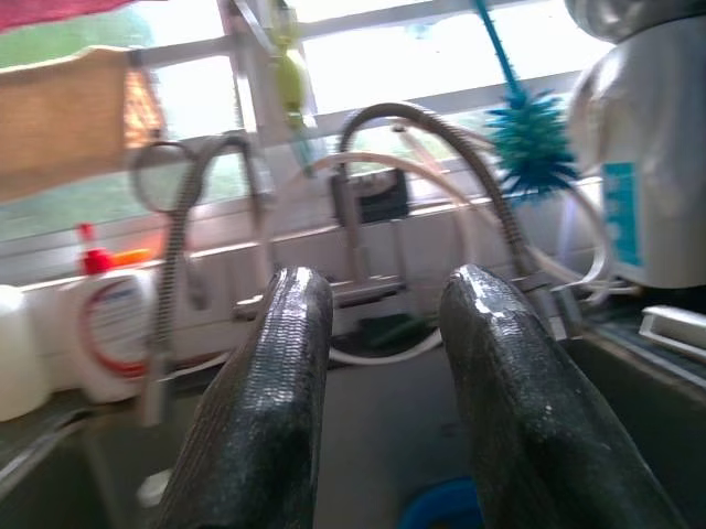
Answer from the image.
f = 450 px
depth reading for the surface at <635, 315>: 40.2 cm
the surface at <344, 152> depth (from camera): 43.9 cm
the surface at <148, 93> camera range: 47.8 cm
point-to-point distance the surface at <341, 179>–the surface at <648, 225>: 28.8 cm
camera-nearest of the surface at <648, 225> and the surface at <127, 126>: the surface at <648, 225>
